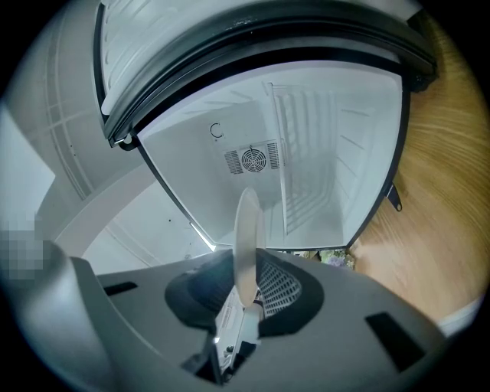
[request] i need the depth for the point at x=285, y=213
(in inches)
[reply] Roughly 10.4 inches from the viewpoint.
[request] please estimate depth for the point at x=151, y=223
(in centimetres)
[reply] That's 207.3 centimetres.
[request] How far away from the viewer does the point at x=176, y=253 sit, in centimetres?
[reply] Estimated at 251.7 centimetres.
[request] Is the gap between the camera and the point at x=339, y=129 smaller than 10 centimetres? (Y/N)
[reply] N.
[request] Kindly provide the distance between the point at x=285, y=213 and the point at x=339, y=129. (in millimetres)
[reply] ~266 millimetres
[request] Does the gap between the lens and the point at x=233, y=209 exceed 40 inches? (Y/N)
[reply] N.
